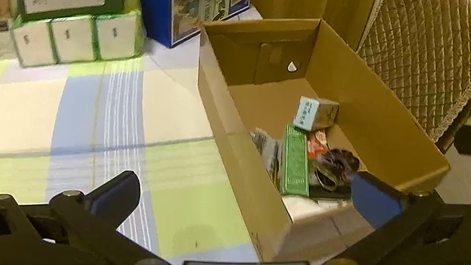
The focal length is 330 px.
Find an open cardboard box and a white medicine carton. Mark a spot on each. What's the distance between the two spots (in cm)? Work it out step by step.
Open cardboard box: at (377, 115), depth ≈ 44.3 cm
White medicine carton: at (315, 112), depth ≈ 41.7 cm
Difference across the image ≈ 9.9 cm
Depth difference = 44.3 - 41.7 = 2.6 cm
Straight-line distance = √(difference across the image² + depth difference²) = √(9.9² + 2.6²) = 10.2 cm
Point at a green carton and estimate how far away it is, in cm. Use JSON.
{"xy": [296, 166], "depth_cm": 39.2}
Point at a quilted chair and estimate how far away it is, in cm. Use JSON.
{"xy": [429, 45], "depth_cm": 77.0}
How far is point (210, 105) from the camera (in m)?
0.479
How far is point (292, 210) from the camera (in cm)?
33.9
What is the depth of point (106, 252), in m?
0.063
